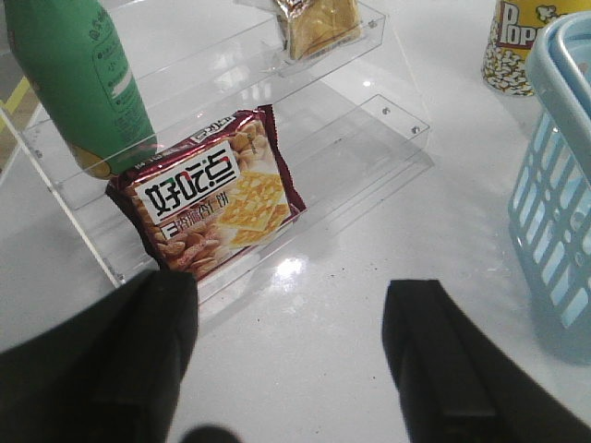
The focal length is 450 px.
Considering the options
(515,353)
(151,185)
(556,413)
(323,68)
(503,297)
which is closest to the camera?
(556,413)

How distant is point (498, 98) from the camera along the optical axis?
56.4 centimetres

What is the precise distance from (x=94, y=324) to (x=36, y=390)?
0.060ft

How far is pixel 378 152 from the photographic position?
51.5cm

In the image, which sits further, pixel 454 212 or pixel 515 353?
pixel 454 212

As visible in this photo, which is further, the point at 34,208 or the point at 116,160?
the point at 34,208

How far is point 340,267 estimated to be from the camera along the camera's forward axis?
0.422m

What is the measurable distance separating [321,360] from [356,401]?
0.134 feet

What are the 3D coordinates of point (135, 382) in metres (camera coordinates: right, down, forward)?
(-0.027, 0.030, 0.076)

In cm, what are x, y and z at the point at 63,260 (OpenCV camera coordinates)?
(-22.5, 5.8, 44.0)

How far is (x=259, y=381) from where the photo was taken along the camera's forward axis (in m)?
0.361

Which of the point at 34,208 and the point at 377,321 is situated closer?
the point at 377,321

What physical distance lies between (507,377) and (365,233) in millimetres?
369

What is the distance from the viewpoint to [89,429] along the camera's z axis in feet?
0.237

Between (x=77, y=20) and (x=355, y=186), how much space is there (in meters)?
0.299

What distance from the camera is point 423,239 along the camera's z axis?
0.438 m

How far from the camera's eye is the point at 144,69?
2.110ft

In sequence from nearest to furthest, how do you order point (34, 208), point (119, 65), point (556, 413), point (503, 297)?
point (556, 413) < point (119, 65) < point (503, 297) < point (34, 208)

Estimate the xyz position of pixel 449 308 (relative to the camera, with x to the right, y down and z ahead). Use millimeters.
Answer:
(33, 23, 97)

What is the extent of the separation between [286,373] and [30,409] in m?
0.321

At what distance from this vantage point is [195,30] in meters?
0.701

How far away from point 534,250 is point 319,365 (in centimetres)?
20.6

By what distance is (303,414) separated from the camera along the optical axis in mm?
344
